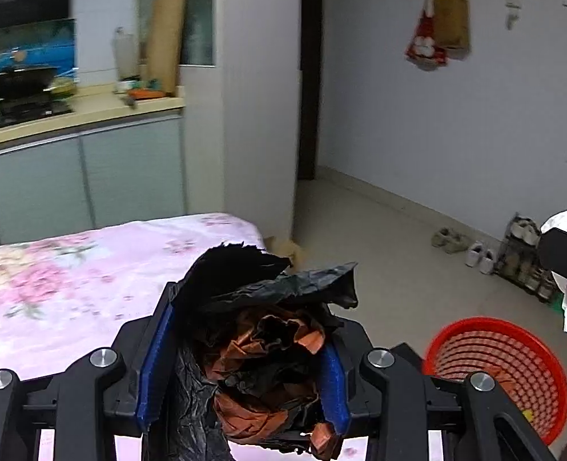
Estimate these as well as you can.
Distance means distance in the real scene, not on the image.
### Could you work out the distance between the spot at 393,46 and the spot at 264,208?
I get 142.5cm.

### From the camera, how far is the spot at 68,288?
Estimated at 37.6cm.

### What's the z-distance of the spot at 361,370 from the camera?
The spot at 361,370 sits about 7.9cm away.

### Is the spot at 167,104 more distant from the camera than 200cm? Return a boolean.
False

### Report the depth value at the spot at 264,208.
Estimated at 127.6cm.

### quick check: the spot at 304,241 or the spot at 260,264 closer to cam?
Should be the spot at 260,264.

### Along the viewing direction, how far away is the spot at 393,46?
Somewhere near 188.5cm.

